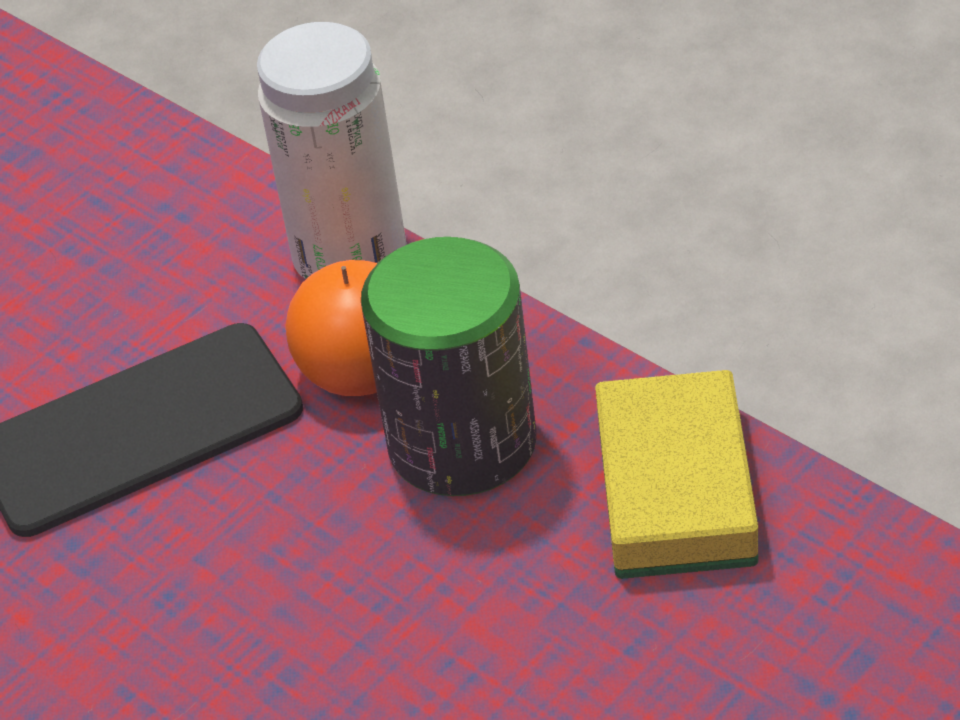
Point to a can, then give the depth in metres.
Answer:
(450,364), 1.070 metres

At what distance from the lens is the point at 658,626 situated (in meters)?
1.07

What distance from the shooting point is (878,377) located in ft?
6.69

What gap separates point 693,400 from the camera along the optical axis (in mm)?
1132

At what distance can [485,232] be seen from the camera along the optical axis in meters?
2.21

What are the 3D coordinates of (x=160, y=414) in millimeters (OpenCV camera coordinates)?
(-161, 27, 1187)

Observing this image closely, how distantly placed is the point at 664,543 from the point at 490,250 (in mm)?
158

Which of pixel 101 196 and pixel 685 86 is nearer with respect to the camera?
pixel 101 196

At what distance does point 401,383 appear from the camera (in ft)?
3.57

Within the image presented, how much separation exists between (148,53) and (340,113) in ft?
4.38

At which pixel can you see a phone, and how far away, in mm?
(140, 427), 1182 mm

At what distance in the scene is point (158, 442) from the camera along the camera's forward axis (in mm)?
1173

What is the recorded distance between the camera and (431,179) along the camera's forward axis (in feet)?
7.46

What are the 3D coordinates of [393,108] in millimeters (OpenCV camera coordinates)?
(-86, -252, 2354)

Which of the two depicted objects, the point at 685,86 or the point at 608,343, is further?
the point at 685,86

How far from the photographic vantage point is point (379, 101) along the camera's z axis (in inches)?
46.42

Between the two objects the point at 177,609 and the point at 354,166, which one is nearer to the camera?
the point at 177,609

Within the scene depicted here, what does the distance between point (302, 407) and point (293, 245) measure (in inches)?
3.85

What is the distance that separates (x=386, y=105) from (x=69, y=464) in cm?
123.3
